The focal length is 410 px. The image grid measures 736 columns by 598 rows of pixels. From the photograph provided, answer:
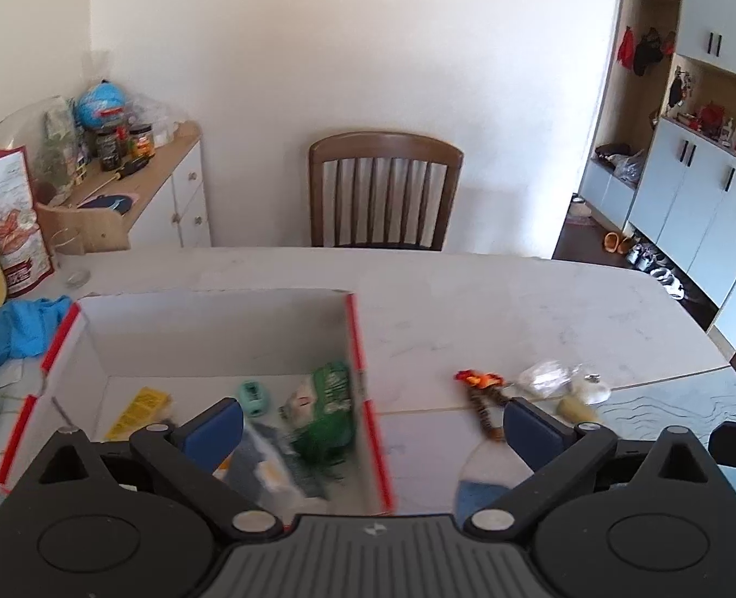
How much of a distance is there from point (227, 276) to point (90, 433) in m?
0.29

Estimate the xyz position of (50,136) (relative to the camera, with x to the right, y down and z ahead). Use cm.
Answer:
(-69.1, -35.5, 62.9)

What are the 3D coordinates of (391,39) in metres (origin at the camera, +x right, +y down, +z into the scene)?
(0.062, -0.727, 0.976)

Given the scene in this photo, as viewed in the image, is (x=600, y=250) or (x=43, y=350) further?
(x=600, y=250)

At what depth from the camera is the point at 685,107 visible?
1.83m

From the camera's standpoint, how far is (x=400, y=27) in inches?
37.61

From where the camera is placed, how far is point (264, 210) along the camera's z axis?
49.30 inches

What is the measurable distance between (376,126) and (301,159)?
24.7 centimetres

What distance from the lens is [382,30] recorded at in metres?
0.96

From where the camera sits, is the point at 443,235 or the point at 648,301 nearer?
the point at 648,301

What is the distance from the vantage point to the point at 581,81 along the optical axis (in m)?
1.09

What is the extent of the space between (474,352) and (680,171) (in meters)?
2.36

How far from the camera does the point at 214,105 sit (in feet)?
3.35

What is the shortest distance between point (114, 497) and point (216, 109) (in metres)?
1.20

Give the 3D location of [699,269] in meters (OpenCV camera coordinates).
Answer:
(1.914, -0.179, 1.774)

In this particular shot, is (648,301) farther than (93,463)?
Yes

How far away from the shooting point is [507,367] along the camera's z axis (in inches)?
18.00

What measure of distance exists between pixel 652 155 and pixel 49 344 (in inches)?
116.28

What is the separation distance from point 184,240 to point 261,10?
662mm

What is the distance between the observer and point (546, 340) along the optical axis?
50.0 cm

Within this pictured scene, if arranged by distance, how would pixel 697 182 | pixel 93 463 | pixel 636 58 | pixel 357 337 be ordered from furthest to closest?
1. pixel 636 58
2. pixel 697 182
3. pixel 357 337
4. pixel 93 463

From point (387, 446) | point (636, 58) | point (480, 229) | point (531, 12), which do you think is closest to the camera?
point (387, 446)

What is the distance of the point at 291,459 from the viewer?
1.017 ft
